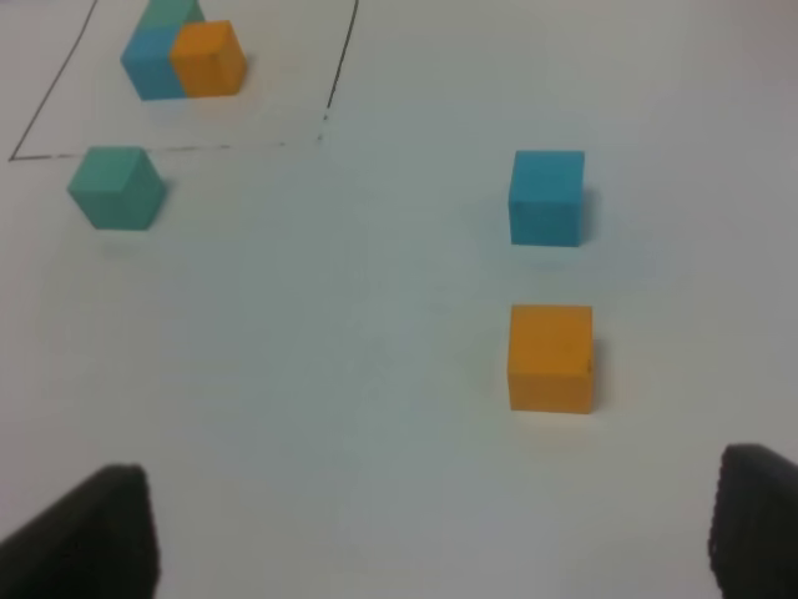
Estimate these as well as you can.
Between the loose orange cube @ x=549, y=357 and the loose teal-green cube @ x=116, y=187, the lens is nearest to the loose orange cube.
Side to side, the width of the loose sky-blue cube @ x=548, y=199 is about 1.5 inches.
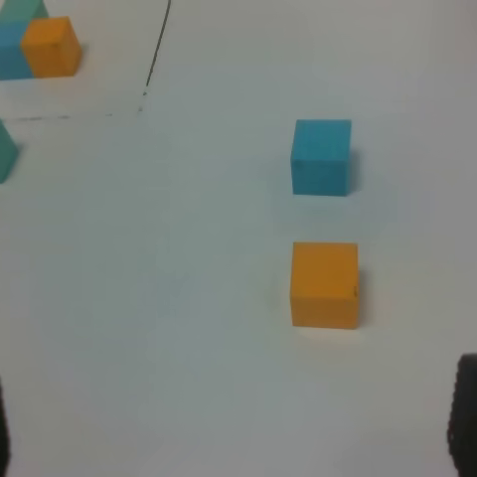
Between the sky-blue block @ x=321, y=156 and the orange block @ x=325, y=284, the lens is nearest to the orange block.
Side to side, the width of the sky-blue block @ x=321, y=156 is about 1.5 inches.
